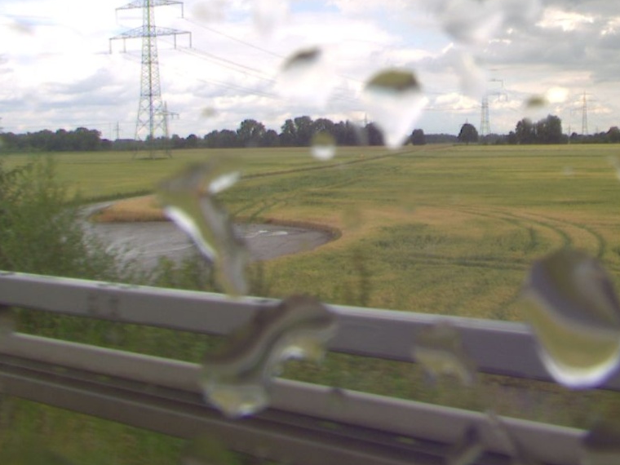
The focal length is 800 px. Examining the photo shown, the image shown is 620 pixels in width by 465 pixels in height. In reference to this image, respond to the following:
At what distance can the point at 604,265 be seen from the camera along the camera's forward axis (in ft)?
110

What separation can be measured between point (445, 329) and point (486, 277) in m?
7.45

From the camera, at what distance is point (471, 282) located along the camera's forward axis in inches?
1147

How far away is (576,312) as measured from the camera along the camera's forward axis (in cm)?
2392

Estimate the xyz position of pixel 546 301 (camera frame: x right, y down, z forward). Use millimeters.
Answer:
(7700, 2168, 25513)

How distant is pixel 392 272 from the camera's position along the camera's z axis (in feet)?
106

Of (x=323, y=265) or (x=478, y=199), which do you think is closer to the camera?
(x=323, y=265)

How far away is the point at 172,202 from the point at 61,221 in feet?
208

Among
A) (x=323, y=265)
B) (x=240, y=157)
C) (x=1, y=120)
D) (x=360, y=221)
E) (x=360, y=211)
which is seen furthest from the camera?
(x=360, y=211)

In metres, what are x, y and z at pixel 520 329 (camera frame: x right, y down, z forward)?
(5.94, 2.64, 22.19)

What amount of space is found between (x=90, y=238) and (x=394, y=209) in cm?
5542

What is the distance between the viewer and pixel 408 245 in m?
43.2

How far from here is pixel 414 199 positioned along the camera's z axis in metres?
72.3

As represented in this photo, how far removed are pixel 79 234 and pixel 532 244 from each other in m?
33.4

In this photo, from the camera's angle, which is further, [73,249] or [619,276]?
[619,276]

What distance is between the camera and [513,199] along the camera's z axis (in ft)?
228

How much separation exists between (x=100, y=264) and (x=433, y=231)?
40382 millimetres

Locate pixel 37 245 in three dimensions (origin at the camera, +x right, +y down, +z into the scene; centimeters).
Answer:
(-252, 10, 793)

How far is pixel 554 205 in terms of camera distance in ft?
206

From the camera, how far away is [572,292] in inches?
1056

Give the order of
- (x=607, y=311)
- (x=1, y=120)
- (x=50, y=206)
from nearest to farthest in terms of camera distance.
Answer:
(x=50, y=206) < (x=1, y=120) < (x=607, y=311)

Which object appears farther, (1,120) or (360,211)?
(360,211)

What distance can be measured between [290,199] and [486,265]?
42.9 meters
